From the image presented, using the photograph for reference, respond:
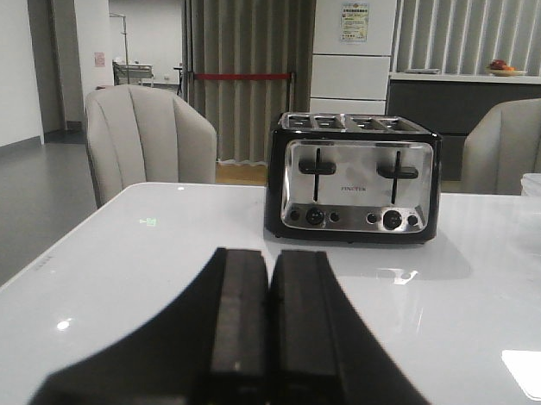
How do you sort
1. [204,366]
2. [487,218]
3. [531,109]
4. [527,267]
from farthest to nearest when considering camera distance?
[531,109] → [487,218] → [527,267] → [204,366]

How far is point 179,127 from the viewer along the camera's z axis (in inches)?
64.44

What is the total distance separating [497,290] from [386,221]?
167 millimetres

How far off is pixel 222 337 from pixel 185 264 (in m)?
0.513

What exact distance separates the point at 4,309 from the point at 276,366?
1.625 ft

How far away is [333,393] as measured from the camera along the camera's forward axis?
0.232 feet

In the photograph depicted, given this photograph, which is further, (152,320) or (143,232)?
(143,232)

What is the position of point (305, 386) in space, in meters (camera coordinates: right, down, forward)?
(0.006, 0.031, 0.072)

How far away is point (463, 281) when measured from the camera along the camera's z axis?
22.01 inches

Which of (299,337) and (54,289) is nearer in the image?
(299,337)

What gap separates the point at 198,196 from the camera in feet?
2.807

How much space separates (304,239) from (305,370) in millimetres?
577

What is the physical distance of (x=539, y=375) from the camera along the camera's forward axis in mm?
394

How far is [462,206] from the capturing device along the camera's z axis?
845mm

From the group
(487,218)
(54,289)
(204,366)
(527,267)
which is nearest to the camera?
(204,366)

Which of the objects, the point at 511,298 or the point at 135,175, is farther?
the point at 135,175

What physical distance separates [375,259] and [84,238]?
438 mm

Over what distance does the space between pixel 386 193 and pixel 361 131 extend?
99 millimetres

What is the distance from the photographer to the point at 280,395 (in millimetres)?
73

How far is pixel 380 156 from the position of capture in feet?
1.996

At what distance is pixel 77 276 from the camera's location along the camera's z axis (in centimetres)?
54.3

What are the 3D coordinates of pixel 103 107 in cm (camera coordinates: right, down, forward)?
(-59.4, -33.9, 149.8)

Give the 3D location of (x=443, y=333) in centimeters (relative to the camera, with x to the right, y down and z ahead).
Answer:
(18.1, 13.6, 45.1)
